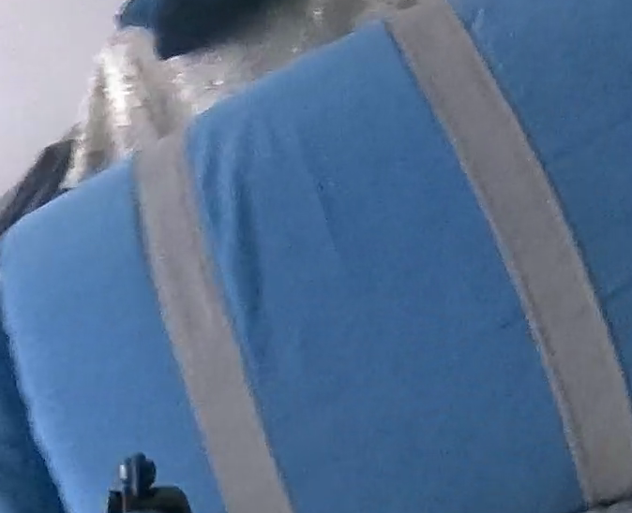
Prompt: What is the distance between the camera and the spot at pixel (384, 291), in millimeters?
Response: approx. 401 millimeters

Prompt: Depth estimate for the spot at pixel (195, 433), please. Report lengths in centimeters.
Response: approx. 43.7 centimeters

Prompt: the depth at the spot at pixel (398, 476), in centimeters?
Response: approx. 39.5 centimeters

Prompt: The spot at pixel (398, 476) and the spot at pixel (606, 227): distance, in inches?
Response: approx. 7.4 inches

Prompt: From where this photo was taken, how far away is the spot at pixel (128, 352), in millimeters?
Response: approx. 458 millimeters

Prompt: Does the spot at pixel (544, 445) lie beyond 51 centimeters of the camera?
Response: no

